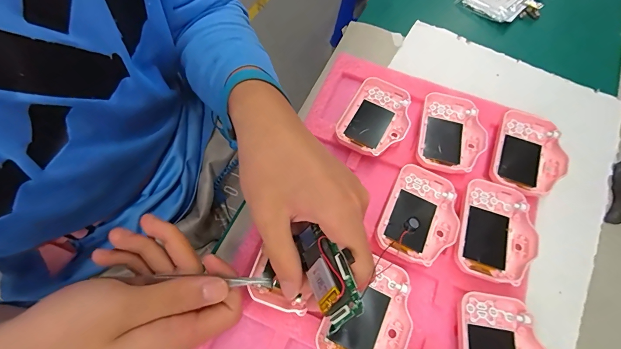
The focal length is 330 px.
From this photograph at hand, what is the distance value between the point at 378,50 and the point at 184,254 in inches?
12.55

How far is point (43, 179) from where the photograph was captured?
10.06 inches

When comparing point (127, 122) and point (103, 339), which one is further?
point (127, 122)

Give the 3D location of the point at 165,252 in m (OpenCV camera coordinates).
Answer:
(-0.108, 0.058, 0.243)

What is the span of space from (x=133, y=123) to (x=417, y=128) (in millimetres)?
284

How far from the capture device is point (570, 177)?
335 millimetres

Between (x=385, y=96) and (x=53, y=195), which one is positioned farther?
(x=385, y=96)

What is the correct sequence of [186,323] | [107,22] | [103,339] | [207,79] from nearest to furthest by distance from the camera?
[103,339]
[186,323]
[107,22]
[207,79]

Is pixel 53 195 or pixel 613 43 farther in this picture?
pixel 613 43

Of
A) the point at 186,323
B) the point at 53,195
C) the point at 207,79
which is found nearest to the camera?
the point at 186,323

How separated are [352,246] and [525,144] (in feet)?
0.764

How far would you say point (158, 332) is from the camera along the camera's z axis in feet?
0.643

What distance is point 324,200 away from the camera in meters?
0.206

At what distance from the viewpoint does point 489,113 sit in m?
0.333

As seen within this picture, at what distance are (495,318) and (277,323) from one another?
0.168m

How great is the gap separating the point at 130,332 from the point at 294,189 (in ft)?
0.413

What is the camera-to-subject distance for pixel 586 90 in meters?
0.366

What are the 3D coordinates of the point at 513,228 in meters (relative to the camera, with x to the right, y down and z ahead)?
(0.175, 0.046, 0.280)

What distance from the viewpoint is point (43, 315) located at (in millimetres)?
189

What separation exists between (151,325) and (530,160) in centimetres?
35.4

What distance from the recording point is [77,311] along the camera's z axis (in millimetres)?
189

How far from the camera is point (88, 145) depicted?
0.284m

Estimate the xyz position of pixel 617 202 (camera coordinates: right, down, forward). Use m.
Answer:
(0.279, 0.026, 0.295)
